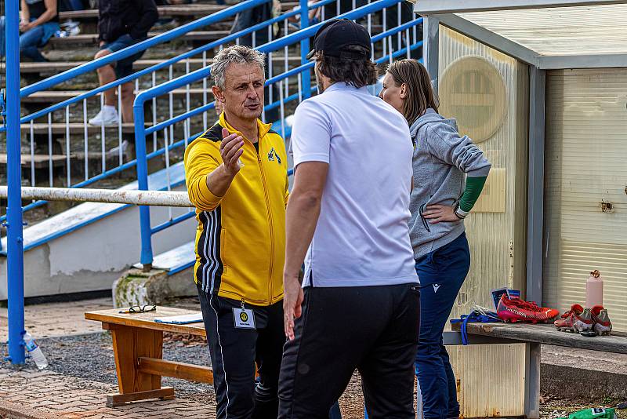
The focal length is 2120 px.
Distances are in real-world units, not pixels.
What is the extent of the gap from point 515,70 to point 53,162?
10.7 meters

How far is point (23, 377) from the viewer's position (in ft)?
44.4

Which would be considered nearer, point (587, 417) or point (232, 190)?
point (232, 190)

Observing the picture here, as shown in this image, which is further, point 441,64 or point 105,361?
point 105,361

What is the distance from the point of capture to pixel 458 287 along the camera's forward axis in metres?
9.95

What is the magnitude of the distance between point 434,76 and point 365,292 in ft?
12.1

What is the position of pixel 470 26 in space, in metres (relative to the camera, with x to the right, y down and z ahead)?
(0.78, -0.91, 10.58)

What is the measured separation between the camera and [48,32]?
27094 mm

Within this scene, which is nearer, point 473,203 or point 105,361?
point 473,203

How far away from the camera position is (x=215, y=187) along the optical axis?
8.06 m

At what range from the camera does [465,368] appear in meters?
11.2

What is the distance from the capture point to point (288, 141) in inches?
740

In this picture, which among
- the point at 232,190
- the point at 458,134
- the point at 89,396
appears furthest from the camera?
the point at 89,396

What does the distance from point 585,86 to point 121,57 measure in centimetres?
920

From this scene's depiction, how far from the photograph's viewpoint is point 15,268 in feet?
46.5

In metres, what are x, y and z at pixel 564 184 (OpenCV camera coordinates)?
(1.38, -0.14, 11.66)

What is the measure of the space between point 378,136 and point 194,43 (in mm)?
20342

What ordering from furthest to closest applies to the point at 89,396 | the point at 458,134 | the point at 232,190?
the point at 89,396 > the point at 458,134 > the point at 232,190

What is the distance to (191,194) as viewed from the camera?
831cm

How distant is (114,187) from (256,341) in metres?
12.5

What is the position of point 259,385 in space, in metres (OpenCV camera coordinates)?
(-0.23, 0.74, 8.92)

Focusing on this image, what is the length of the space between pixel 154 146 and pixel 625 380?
9.63 m

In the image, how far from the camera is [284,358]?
23.4ft
